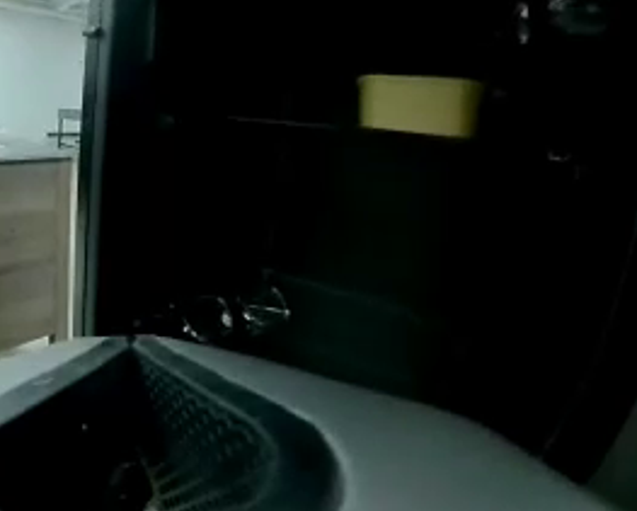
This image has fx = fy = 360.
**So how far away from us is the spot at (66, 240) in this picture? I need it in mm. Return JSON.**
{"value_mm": 826}

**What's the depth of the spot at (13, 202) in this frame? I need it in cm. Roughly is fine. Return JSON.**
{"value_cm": 65}

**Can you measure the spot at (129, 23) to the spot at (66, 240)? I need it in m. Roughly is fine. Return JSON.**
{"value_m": 0.82}

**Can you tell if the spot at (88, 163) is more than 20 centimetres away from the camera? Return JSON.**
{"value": true}

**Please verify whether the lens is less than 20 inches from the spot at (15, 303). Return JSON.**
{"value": false}

